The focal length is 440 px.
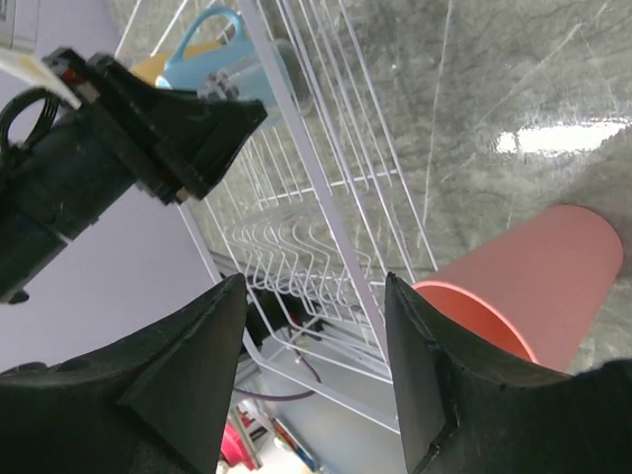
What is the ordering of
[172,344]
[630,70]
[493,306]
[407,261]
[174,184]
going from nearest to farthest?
1. [172,344]
2. [493,306]
3. [630,70]
4. [174,184]
5. [407,261]

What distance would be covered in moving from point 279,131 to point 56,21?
517mm

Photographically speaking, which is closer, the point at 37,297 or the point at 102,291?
the point at 37,297

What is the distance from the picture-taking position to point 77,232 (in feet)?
0.883

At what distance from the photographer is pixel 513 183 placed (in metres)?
0.303

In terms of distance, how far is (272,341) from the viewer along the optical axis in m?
0.821

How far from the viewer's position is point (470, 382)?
61 millimetres

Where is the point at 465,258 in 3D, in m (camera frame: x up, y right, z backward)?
(-0.012, 0.083, -0.242)

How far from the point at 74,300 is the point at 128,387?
0.864 metres

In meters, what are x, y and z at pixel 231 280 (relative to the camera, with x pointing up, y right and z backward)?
(-0.013, -0.026, -0.135)

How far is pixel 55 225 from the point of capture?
0.254m

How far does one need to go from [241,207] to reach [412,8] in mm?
447

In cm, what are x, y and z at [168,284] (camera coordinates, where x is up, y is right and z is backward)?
(-9.7, -30.4, -91.7)

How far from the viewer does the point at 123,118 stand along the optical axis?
258 millimetres

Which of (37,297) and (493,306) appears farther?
(37,297)

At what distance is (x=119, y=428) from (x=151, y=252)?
879 mm

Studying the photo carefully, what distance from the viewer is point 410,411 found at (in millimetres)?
96

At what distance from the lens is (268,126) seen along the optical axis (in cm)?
48.1

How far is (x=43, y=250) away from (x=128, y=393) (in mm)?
231

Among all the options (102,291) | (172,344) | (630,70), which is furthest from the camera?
(102,291)

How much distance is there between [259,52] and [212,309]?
0.208m

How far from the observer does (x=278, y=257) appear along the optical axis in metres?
0.666

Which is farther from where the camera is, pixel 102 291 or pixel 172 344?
pixel 102 291
